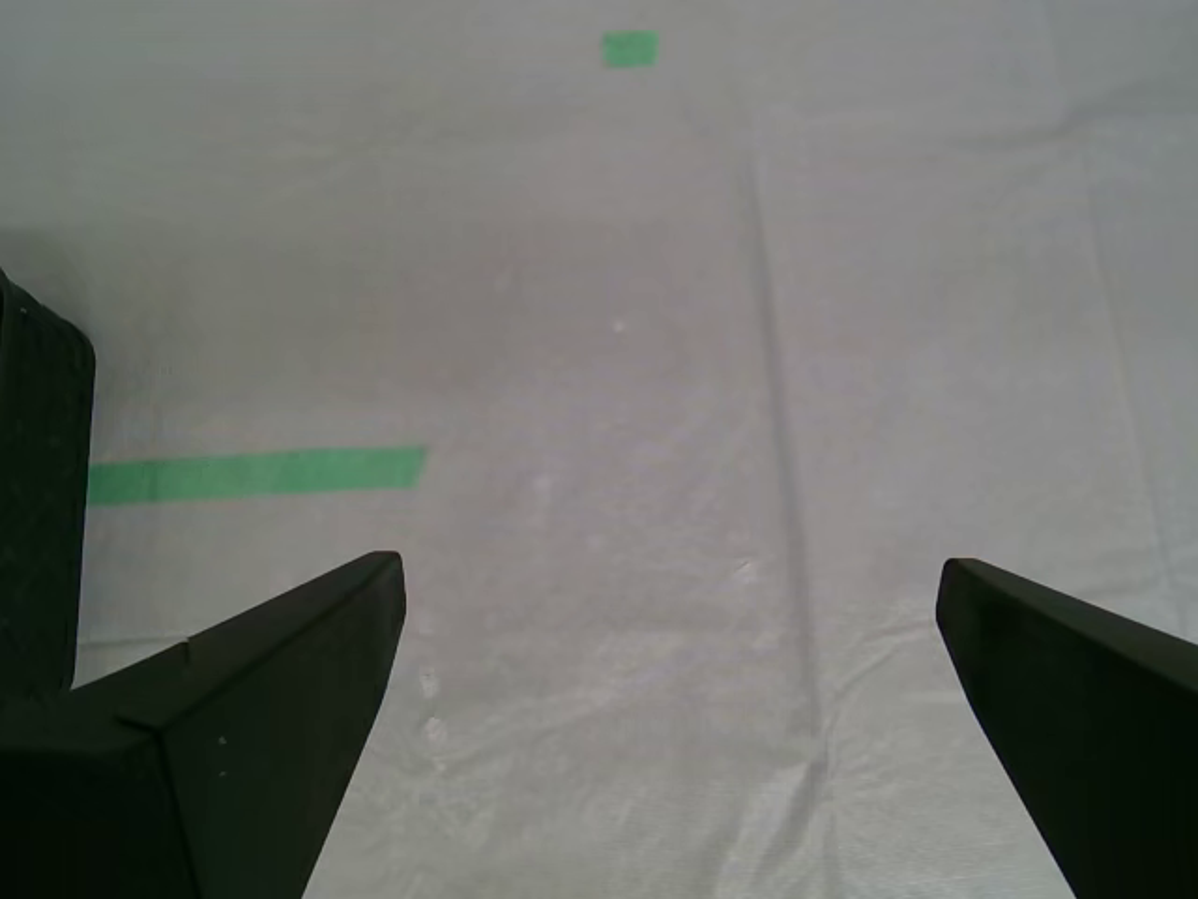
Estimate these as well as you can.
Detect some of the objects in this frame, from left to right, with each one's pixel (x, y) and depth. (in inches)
- black object: [47, 368], 11.6 in
- green tape strip: [367, 469], 12.7 in
- green tape strip: [629, 47], 14.7 in

